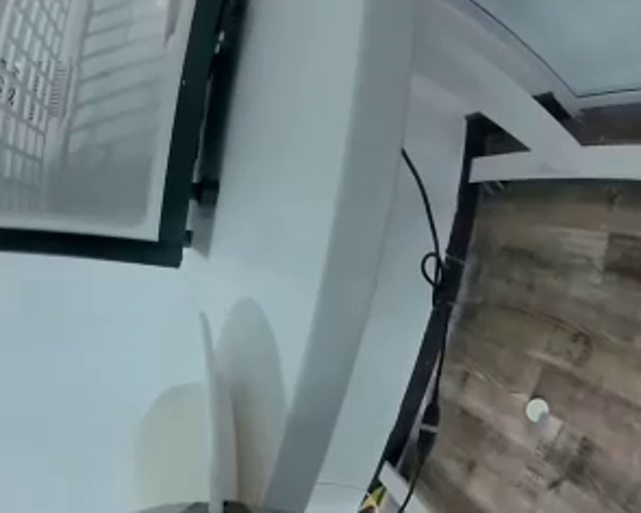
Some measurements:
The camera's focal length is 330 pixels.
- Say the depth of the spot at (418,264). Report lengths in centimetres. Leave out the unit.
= 87.5
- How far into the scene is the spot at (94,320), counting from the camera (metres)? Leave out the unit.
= 0.544
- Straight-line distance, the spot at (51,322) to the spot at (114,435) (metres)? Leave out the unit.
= 0.304
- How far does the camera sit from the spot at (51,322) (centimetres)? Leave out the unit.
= 50.4
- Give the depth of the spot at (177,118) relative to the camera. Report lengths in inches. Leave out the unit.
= 9.9
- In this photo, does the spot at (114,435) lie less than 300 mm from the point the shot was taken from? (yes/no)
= no
